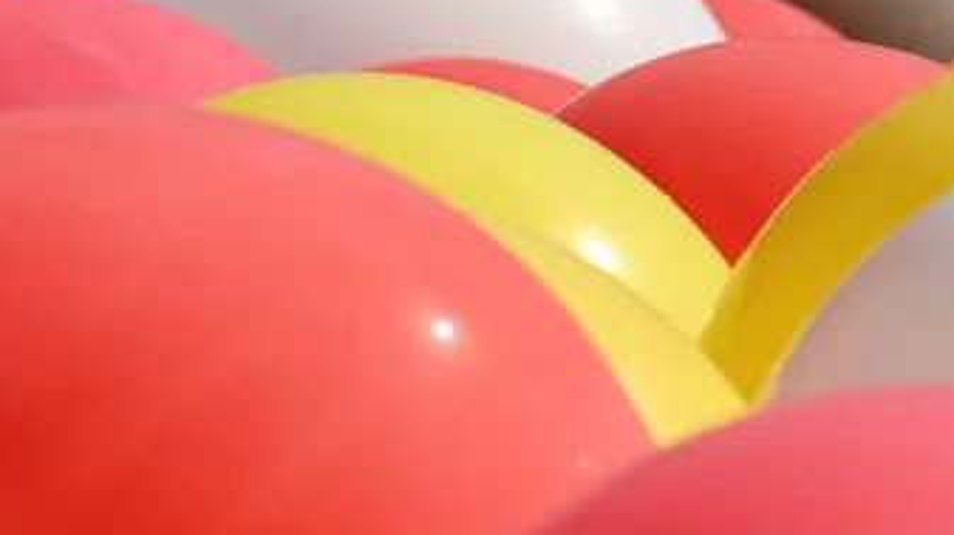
> What's the 3D distance the red balloon at pixel x=9, y=58 to the yellow balloon at pixel x=508, y=176? Roughly is fine. Write numbers in words.
twenty-four centimetres
> Do you think the yellow balloon at pixel x=508, y=176 or the point at x=32, y=468 is closer to the camera?
the point at x=32, y=468
> Which is the far one, the point at x=315, y=247 or the red balloon at pixel x=9, y=58?
the red balloon at pixel x=9, y=58
> What's the depth of the point at x=604, y=205 in this frame? Roughly is fine. Write numbers in words.
one hundred fifty centimetres
> Quick sanity check: the point at x=813, y=108 more than 130 centimetres out from the camera? Return a boolean.
true
> I want to know how far the point at x=604, y=205 is from the point at x=32, y=468. Roughly is fine. Write numbers in words.
thirty-eight centimetres
> what is distance between the point at x=315, y=247 and the point at x=813, y=108
Roughly is fine. Write numbers in words.
forty-nine centimetres
